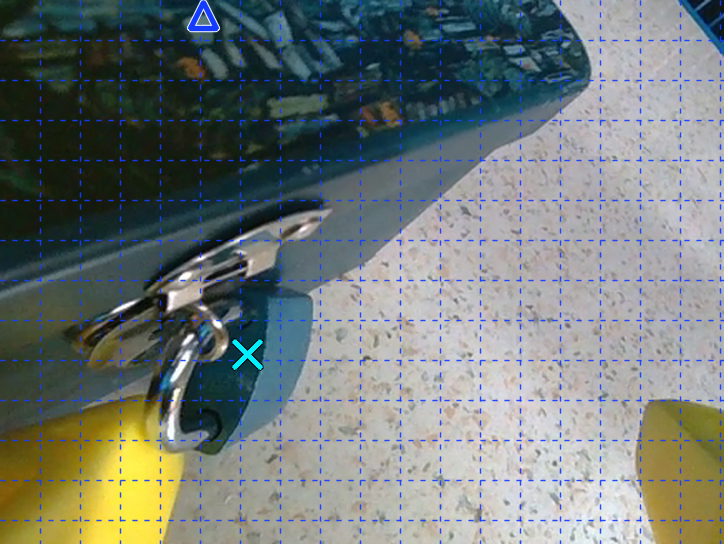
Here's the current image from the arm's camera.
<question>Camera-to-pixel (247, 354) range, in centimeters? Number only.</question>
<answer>9.6</answer>
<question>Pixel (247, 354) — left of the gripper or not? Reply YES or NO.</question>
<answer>YES</answer>
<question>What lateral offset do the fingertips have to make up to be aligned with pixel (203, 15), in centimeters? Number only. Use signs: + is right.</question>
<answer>-2.2</answer>
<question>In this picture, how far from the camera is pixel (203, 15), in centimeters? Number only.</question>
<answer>6.6</answer>
